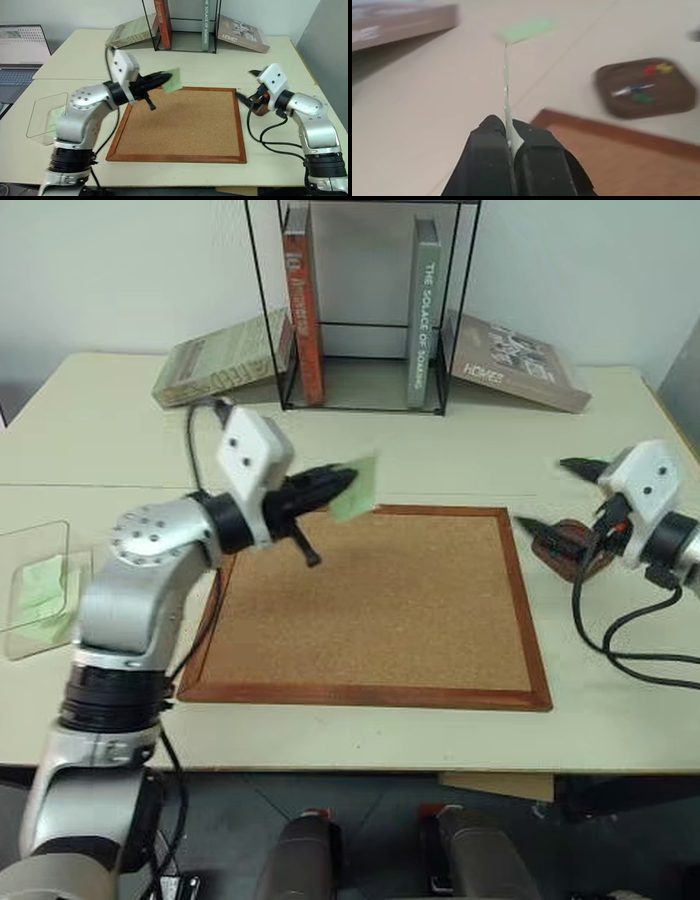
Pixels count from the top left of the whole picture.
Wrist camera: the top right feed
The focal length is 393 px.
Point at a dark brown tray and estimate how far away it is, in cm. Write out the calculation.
Pixel: (671, 98)
Opposite edges: (598, 95), (691, 81)
Size in the image = sqrt((691 - 598)^2 + (95 - 81)^2) = 94 px
Physical size: about 9.4 cm
Distance = focal length * physical size / size in the image = 393 * 9.4 / 94 = 39.3 cm
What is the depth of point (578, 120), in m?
0.375
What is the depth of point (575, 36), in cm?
56.2
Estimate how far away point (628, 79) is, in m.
0.422
